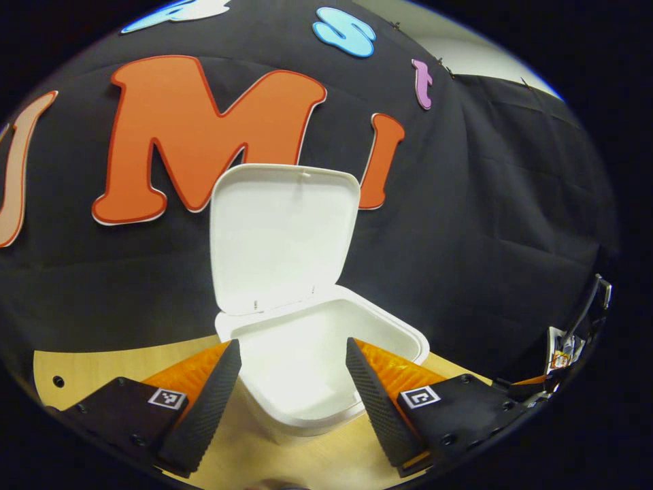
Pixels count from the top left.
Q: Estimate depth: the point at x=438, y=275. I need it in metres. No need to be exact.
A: 0.62m
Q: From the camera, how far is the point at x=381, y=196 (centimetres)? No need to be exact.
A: 51cm
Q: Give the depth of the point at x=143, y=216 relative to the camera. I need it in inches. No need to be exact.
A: 10in
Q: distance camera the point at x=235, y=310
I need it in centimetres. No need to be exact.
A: 26cm
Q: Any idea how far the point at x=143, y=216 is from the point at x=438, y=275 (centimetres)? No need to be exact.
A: 76cm
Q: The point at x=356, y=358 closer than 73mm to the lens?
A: nope
